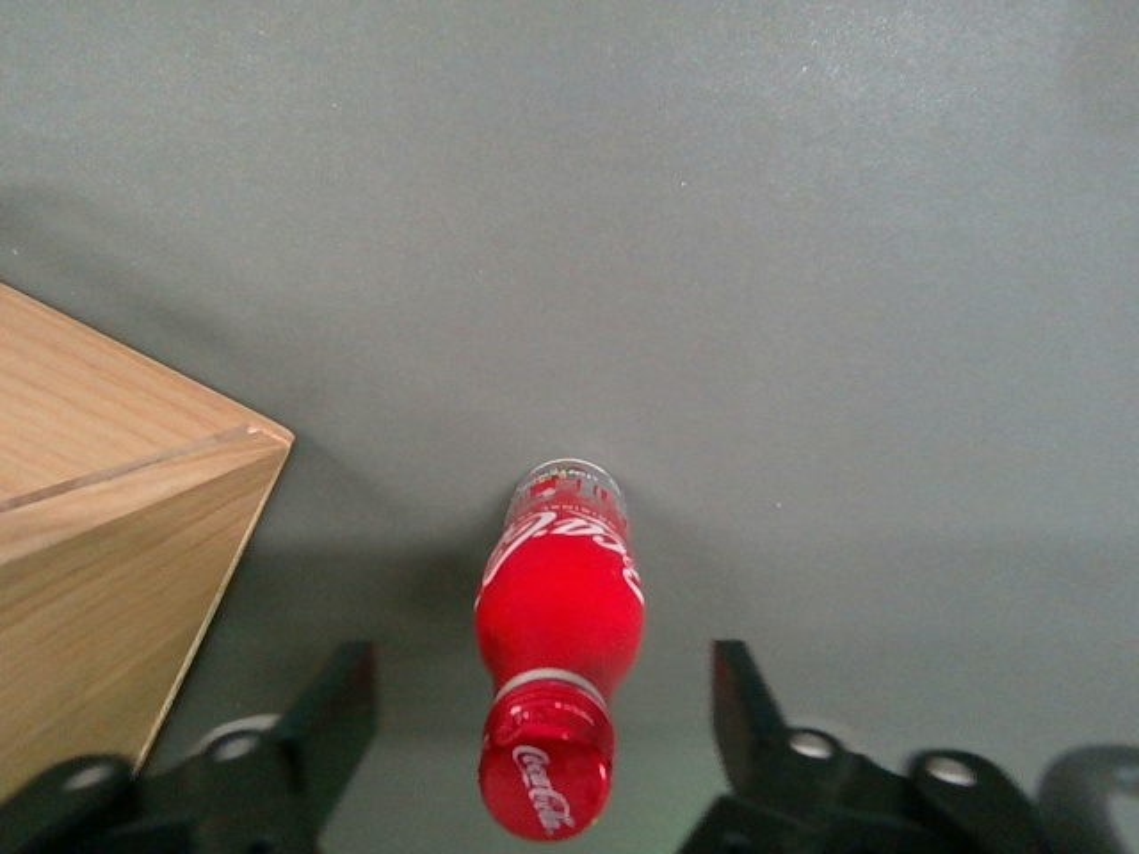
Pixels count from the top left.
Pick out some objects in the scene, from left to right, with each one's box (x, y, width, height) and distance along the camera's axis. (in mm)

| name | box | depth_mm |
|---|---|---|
| wooden box | [0, 285, 292, 514] | 196 |
| red coca-cola bottle | [475, 459, 169, 381] | 183 |

